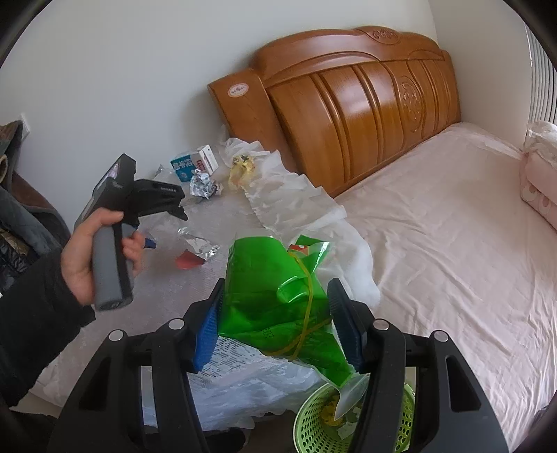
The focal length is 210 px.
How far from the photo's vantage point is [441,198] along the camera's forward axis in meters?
0.597

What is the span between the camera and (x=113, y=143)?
48.2 cm

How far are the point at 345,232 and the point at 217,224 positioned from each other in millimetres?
199

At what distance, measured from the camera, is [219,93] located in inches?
18.67

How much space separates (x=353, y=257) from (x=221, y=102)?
0.510 metres

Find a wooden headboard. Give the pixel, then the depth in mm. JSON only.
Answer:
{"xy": [348, 105], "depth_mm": 591}

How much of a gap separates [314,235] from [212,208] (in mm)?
208

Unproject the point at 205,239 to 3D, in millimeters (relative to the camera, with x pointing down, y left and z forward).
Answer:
(15, 107, 304)

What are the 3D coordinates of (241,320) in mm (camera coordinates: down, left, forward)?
(42, 17, 91)

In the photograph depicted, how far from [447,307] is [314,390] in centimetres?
37.4

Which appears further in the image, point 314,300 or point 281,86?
point 281,86

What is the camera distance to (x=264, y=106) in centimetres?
53.3

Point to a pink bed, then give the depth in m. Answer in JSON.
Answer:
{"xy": [453, 227], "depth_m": 0.514}

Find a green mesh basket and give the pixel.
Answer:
[313, 425]

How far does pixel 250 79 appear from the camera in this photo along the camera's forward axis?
19.05 inches

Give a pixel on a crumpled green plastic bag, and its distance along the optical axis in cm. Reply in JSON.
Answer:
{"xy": [265, 289], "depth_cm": 9.0}

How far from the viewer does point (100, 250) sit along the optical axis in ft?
0.511

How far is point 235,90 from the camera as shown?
0.484 metres

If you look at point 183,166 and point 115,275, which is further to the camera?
point 183,166

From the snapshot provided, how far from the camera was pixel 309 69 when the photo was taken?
1.719 ft
